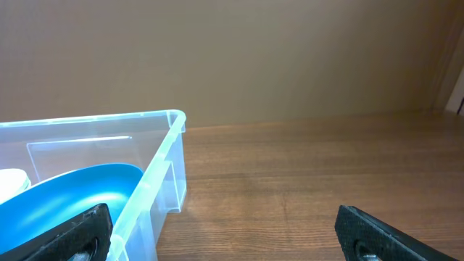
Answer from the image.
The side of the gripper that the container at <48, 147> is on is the left.
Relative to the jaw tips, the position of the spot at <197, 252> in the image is lower.
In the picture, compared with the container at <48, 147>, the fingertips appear lower.
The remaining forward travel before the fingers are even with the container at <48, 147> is 281 mm.
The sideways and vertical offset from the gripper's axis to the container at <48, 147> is 316 mm left and 125 mm down.
